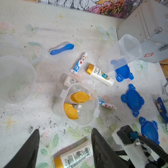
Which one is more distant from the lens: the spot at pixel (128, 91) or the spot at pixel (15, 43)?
the spot at pixel (128, 91)

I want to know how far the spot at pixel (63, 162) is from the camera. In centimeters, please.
approximately 24.7 centimetres

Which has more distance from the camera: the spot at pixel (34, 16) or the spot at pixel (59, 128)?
the spot at pixel (34, 16)

